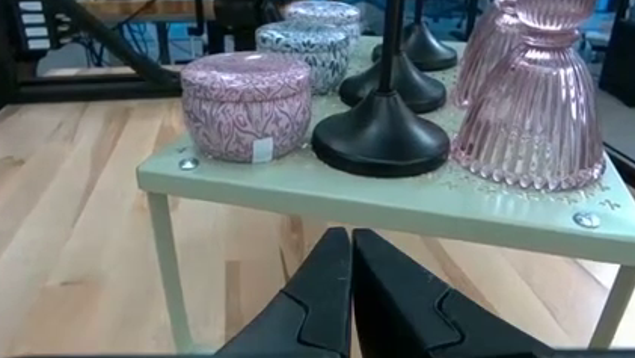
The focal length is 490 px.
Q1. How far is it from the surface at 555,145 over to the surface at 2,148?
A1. 58.7 cm

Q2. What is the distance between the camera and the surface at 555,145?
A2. 20.8 cm

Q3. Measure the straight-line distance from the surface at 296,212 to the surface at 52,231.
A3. 29.9 cm

